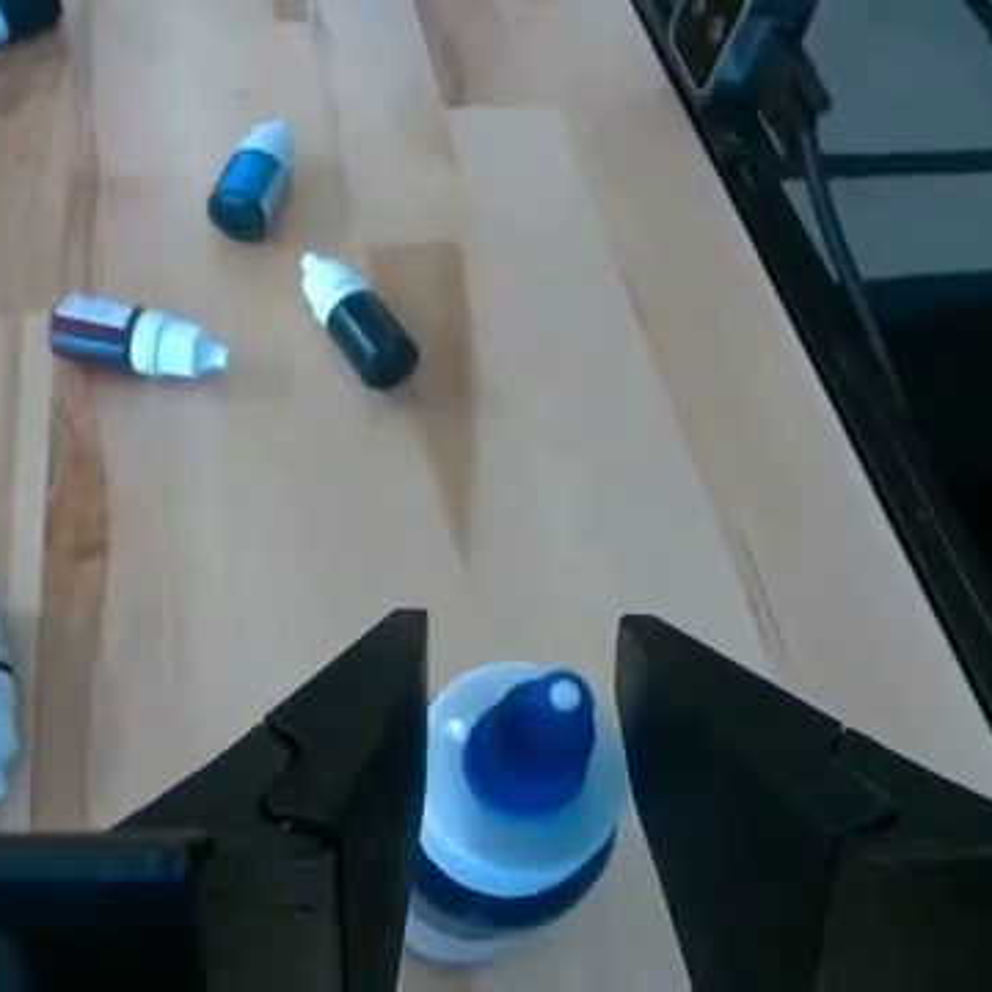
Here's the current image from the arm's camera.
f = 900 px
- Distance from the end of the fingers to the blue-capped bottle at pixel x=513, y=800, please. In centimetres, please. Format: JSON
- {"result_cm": 1.7}
